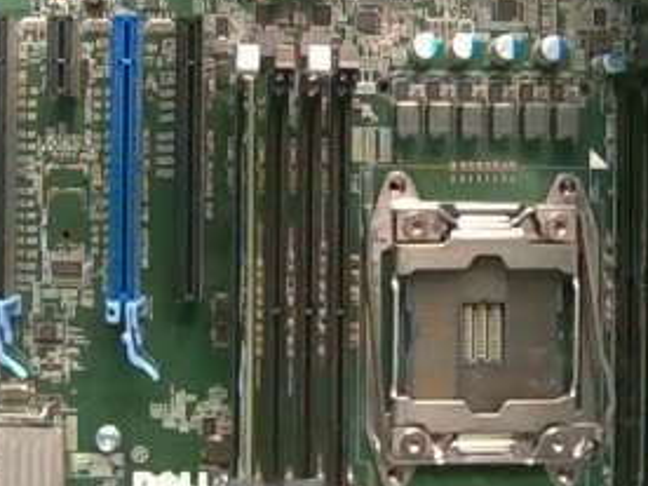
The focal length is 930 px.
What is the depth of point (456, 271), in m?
0.302
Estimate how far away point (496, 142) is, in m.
0.306
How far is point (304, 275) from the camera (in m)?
0.301
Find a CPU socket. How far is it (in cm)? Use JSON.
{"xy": [480, 376], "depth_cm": 30.2}
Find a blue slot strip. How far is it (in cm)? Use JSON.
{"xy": [125, 306], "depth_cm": 29.0}
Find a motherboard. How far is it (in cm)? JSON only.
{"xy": [189, 193], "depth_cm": 30.0}
